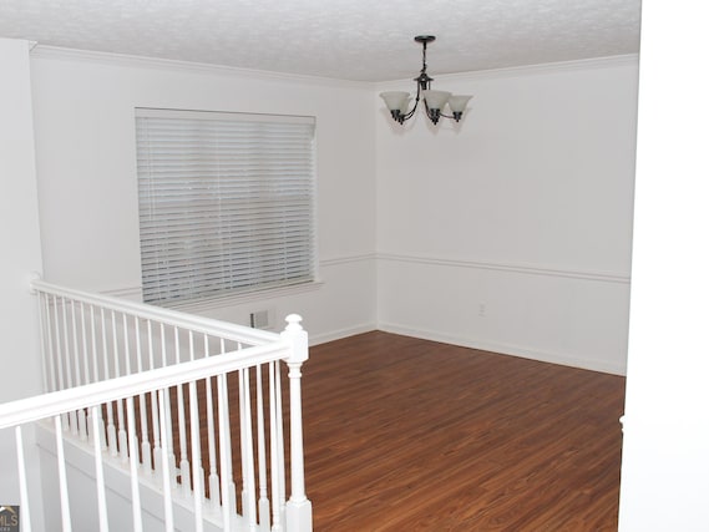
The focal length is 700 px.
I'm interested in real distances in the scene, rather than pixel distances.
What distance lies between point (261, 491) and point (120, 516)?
3.51 ft

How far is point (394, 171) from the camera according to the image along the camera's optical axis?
6921mm

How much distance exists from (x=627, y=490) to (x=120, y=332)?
4.04m

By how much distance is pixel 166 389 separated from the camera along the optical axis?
87.6 inches

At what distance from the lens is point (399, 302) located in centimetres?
707

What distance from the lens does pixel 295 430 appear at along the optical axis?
2.62 metres

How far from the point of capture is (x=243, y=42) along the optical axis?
4450mm

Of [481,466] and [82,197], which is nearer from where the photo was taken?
[481,466]

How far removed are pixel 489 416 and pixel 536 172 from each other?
2.28 m

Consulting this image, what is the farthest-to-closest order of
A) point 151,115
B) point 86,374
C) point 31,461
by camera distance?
point 151,115, point 31,461, point 86,374

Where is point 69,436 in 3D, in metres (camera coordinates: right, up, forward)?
(-1.59, -0.95, 3.85)

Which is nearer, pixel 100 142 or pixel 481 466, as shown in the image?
pixel 481 466

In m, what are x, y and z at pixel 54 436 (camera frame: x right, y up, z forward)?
(-1.78, -1.01, 4.10)

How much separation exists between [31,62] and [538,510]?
4035 mm

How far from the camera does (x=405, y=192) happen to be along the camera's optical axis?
6853 millimetres

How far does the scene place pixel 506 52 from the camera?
16.6 ft

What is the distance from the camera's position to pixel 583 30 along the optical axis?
426 cm

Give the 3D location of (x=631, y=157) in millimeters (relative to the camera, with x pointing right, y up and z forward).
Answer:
(2096, 822, 5349)

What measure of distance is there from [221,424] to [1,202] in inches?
102

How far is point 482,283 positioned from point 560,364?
989mm

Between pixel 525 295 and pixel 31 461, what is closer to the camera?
pixel 31 461

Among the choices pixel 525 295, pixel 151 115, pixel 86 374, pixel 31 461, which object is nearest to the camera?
pixel 86 374

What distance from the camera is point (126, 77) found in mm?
5000
